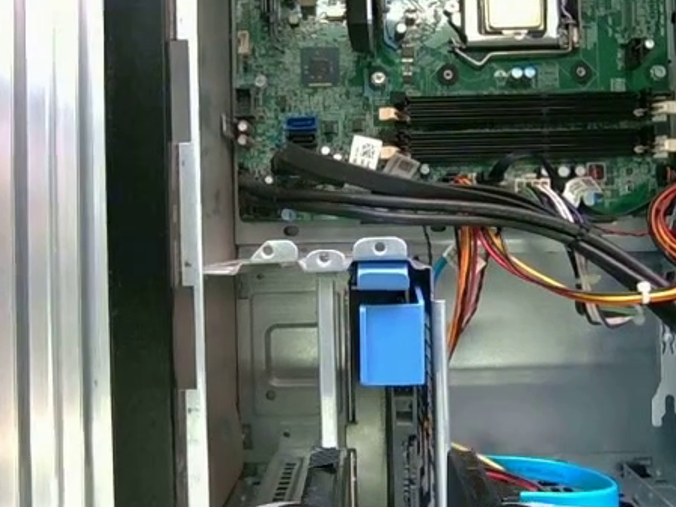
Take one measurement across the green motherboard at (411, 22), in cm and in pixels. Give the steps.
True size ≈ 24.3 cm
Edge pixels: (235, 22), (667, 22)
Apparent size = 667 − 235 = 432 px
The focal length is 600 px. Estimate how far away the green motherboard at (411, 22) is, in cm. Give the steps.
Depth = focal length × true size ÷ apparent size = 600 × 24.3 ÷ 432 = 33.8 cm
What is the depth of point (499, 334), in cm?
34.6
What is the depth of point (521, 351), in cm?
34.5
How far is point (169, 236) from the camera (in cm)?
17.6
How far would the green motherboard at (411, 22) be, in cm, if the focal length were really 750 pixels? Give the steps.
Depth = focal length × true size ÷ apparent size = 750 × 24.3 ÷ 432 = 42.2 cm
